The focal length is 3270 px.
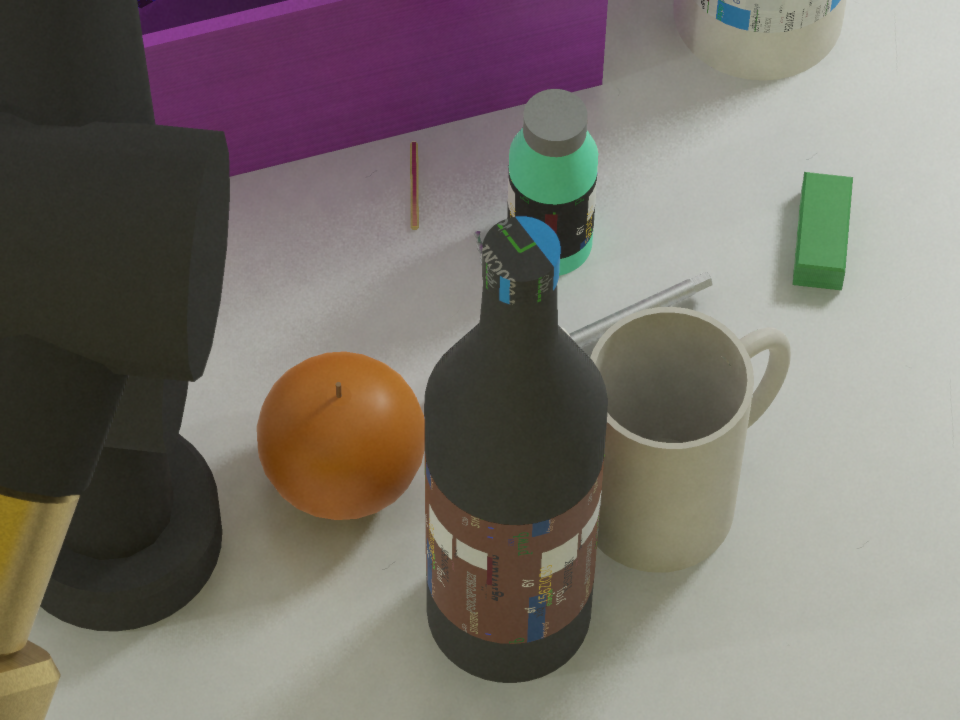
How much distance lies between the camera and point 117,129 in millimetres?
954

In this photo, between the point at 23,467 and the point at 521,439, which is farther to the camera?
the point at 521,439

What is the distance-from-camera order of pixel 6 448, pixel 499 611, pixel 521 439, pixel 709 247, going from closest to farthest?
pixel 6 448
pixel 521 439
pixel 499 611
pixel 709 247

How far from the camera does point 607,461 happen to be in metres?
1.453

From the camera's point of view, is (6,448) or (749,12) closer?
(6,448)

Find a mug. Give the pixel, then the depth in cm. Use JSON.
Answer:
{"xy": [677, 401], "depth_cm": 152.0}

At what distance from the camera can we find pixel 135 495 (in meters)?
1.440

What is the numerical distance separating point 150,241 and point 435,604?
558mm

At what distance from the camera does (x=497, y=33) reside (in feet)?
5.248

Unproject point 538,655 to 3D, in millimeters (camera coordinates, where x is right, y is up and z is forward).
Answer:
(26, -133, 1468)

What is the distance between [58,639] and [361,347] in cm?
20.8

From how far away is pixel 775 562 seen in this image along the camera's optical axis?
1521mm

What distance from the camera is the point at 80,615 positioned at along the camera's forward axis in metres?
1.485

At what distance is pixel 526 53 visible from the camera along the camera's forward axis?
162.1 cm

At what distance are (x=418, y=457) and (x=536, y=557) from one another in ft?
0.433

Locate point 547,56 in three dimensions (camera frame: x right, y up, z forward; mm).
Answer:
(34, 151, 1629)

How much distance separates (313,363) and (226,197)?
1.669 ft

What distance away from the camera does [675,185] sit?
1.632m
